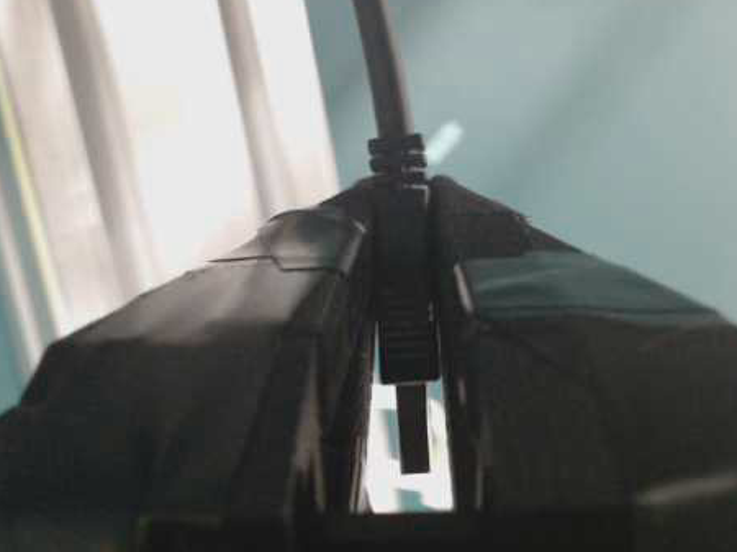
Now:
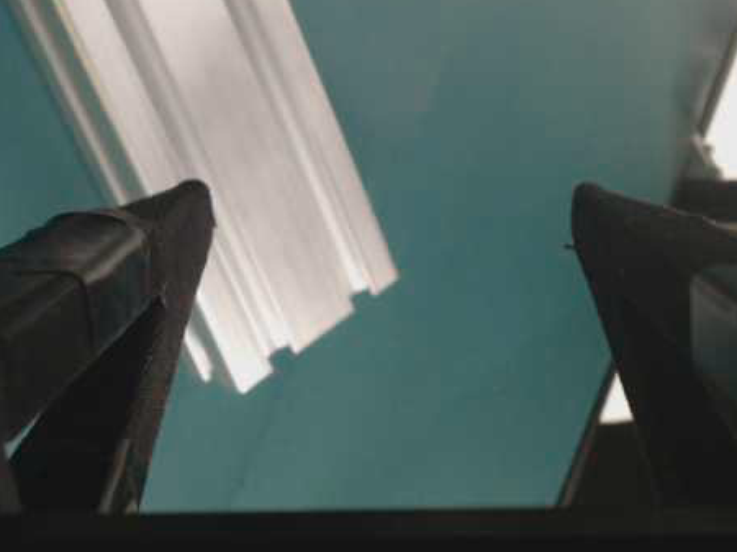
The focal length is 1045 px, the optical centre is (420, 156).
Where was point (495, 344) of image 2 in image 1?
out of view
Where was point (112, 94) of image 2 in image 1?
out of view
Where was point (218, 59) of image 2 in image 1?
out of view
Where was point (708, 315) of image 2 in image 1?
on the gripper
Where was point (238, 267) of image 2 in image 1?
out of view
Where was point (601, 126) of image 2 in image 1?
out of view
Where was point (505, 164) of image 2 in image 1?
out of view
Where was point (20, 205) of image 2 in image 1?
out of view
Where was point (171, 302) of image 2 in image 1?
on the gripper
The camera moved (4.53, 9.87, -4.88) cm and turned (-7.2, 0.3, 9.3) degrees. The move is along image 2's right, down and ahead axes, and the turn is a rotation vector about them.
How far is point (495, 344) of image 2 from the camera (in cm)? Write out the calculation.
In image 1: out of view, so can't triangulate
Depth ≈ 36.8 cm
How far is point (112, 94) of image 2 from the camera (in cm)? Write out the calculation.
In image 1: out of view, so can't triangulate
Depth ≈ 24.8 cm
